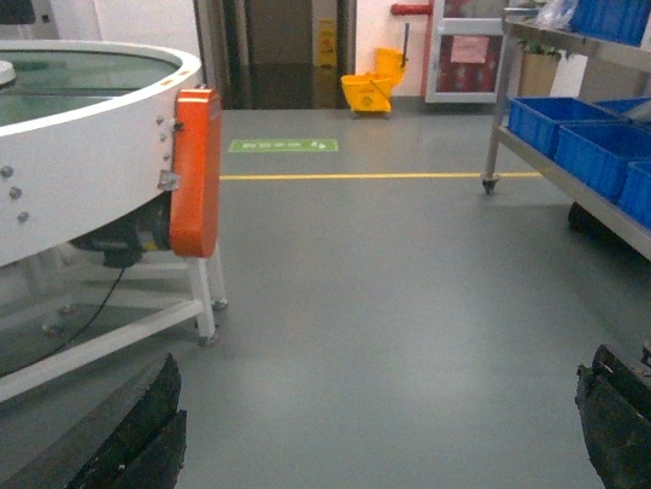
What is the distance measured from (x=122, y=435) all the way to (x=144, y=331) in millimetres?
1536

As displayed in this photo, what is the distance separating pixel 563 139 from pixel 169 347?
1766 mm

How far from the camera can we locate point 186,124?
1.28 m

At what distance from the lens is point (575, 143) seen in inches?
76.44

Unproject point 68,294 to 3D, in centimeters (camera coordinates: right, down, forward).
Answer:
(-87.0, 16.8, 167.5)

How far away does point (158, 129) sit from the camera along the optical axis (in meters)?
1.22

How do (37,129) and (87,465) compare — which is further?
(37,129)

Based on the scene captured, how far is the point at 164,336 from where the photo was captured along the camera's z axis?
1710 millimetres

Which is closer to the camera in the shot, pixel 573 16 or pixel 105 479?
pixel 105 479

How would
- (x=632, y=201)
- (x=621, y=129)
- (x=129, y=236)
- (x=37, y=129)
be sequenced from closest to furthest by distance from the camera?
(x=37, y=129), (x=129, y=236), (x=632, y=201), (x=621, y=129)

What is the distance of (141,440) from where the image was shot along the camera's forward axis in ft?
0.27

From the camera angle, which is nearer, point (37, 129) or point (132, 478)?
point (132, 478)

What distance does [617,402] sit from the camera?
0.281 ft

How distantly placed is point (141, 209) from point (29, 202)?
337mm

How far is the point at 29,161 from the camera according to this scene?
37.20 inches

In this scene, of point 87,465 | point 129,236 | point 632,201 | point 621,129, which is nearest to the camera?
point 87,465

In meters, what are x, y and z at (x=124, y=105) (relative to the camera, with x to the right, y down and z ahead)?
(-0.442, -0.307, 1.103)

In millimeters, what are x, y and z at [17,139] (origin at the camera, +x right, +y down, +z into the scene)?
(-569, -194, 926)

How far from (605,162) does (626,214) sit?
0.23 meters

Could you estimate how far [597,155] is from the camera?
1.80m

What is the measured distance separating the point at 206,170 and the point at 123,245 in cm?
30.4

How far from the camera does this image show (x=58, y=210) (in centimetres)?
100.4

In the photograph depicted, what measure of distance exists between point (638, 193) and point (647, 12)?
64.9 centimetres
